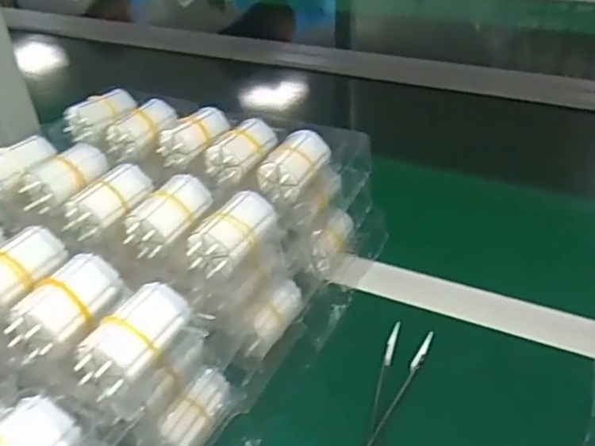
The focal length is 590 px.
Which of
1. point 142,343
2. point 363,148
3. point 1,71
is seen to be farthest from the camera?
point 1,71

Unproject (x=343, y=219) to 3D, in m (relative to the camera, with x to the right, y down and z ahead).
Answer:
(0.039, -0.003, 0.512)

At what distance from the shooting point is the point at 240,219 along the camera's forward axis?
0.38 m

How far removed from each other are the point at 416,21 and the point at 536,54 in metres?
0.28

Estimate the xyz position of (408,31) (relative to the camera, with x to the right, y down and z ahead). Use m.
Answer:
(0.262, -0.454, 1.401)

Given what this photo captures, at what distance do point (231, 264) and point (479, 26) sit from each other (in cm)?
117.2

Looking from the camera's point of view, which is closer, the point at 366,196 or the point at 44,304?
the point at 44,304

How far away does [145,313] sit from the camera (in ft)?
1.05

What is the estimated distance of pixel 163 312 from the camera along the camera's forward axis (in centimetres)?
32.8

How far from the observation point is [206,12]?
201.7cm

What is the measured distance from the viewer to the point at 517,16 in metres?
1.28

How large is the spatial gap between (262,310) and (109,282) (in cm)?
11.8

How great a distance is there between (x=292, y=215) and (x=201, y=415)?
168 millimetres

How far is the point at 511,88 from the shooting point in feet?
3.17

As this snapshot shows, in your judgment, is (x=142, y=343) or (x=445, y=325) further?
(x=445, y=325)

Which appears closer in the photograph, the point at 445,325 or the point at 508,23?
the point at 445,325

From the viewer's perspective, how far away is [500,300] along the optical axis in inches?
19.05

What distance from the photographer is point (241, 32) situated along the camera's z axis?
2076 millimetres

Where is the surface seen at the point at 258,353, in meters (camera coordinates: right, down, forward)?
(-0.028, 0.092, 0.419)

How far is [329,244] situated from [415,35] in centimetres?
104.0

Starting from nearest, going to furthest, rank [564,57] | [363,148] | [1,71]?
[363,148], [1,71], [564,57]

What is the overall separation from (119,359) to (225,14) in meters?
1.91

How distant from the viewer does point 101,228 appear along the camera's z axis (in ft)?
1.35
